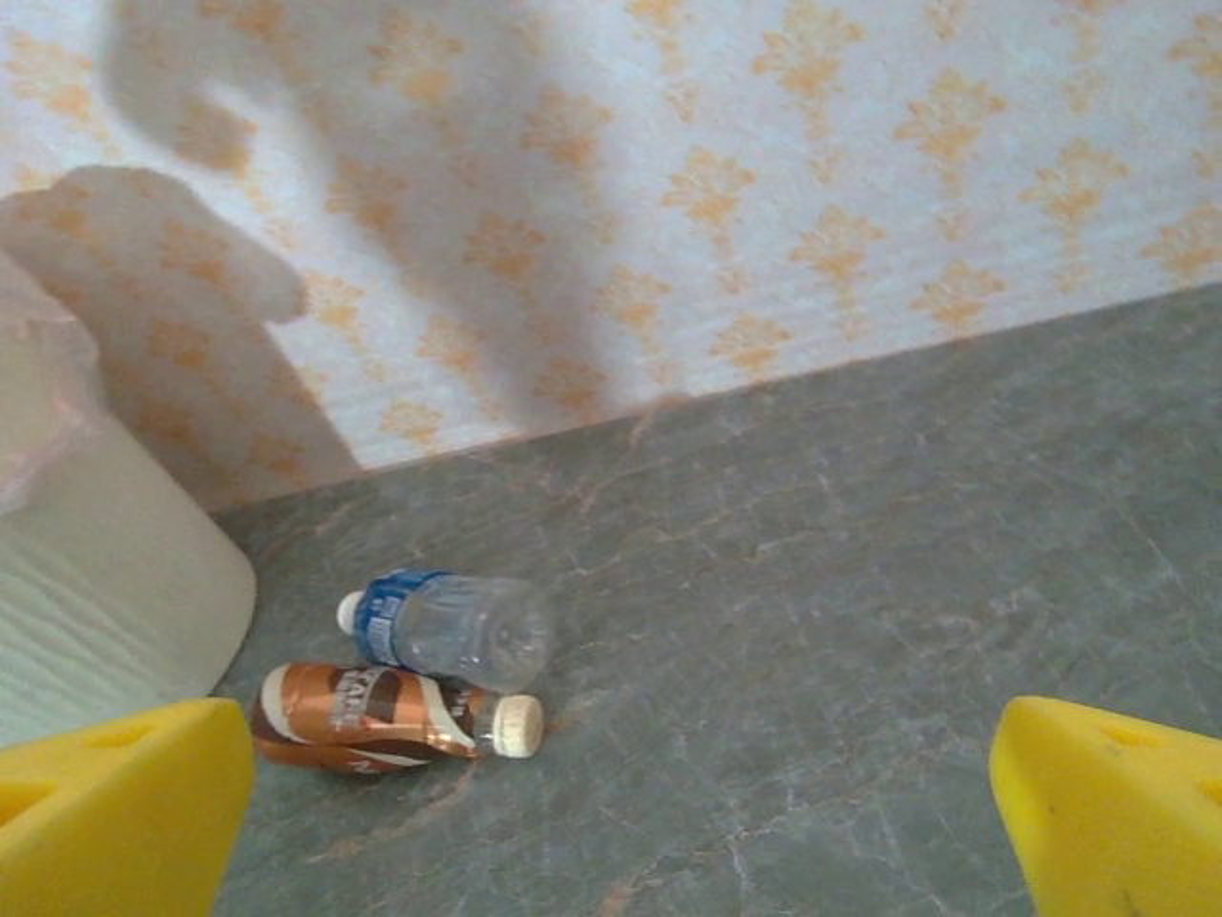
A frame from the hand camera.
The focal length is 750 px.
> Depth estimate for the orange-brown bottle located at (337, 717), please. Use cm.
40.8 cm.
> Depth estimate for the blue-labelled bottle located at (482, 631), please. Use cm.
40.0 cm.
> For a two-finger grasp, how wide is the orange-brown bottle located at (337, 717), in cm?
5.2 cm.
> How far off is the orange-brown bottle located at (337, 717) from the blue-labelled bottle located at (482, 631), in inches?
3.8 in.
